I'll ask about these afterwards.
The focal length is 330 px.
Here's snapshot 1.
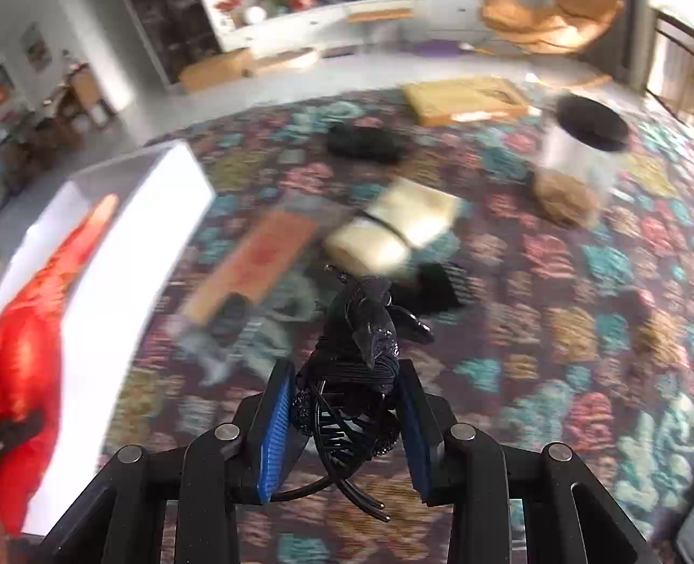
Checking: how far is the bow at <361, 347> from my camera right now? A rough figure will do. Approx. 10cm
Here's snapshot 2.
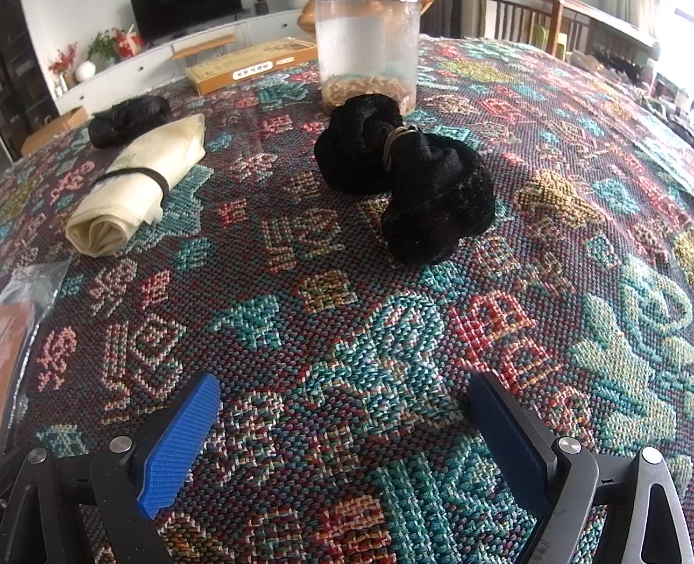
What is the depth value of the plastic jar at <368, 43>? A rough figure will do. Approx. 20cm
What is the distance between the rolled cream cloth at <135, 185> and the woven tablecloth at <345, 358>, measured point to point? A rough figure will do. Approx. 15cm
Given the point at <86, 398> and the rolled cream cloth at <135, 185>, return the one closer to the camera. The point at <86, 398>
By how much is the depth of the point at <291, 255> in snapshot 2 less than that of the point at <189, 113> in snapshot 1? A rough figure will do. 198cm
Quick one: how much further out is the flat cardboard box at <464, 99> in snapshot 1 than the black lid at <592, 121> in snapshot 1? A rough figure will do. Approx. 22cm
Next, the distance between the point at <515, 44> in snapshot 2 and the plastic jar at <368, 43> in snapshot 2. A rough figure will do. Approx. 53cm
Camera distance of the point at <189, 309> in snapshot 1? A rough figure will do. Approx. 31cm
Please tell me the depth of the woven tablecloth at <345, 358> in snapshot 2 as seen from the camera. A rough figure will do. Approx. 12cm
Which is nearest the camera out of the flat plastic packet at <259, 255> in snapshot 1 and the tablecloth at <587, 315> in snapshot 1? The tablecloth
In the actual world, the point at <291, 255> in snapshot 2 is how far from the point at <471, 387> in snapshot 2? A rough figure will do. Approx. 10cm
